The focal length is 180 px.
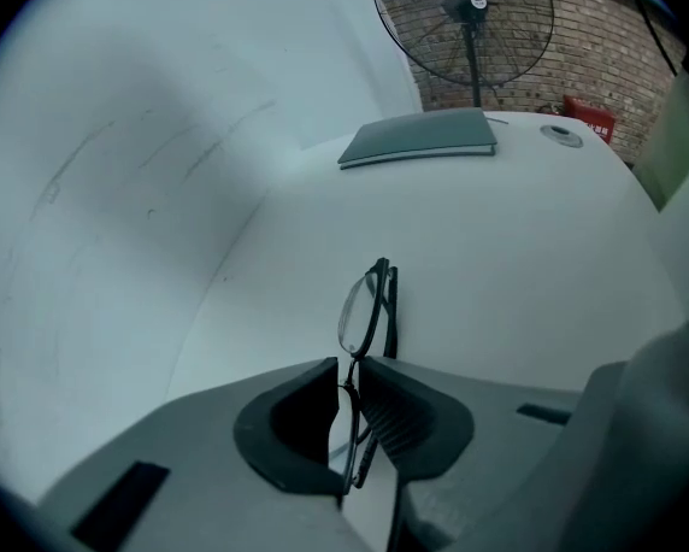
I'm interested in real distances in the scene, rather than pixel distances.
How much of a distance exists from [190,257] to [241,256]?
0.084 meters

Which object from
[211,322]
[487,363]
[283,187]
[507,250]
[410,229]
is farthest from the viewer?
[283,187]

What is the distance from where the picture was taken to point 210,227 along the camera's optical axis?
9.72 inches

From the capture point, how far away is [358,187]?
20.8 cm

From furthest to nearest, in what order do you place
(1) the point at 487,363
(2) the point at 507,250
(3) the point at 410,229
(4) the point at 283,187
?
1. (4) the point at 283,187
2. (3) the point at 410,229
3. (2) the point at 507,250
4. (1) the point at 487,363

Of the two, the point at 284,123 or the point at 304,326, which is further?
the point at 284,123

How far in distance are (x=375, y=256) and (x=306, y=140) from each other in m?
0.421

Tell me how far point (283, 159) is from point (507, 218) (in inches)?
16.15

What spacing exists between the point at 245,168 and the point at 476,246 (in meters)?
0.372

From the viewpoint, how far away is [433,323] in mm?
111

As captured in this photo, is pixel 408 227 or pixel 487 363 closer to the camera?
pixel 487 363

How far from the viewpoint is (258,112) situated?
27.2cm

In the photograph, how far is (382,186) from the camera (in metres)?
0.191

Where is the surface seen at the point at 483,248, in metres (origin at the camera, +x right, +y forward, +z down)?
(0.105, 0.116, -0.020)

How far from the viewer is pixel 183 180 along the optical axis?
7.84 inches

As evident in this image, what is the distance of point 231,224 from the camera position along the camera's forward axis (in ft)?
0.907

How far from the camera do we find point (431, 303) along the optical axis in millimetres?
117

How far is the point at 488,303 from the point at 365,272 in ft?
0.307

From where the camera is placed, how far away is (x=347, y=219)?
0.616 ft

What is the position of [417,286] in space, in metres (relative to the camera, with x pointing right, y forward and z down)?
(0.053, 0.127, 0.008)

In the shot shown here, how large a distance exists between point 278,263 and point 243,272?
0.208 feet

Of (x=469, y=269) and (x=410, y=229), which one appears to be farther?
(x=410, y=229)

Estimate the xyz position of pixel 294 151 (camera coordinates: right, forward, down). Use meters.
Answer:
(-0.117, 0.364, -0.291)
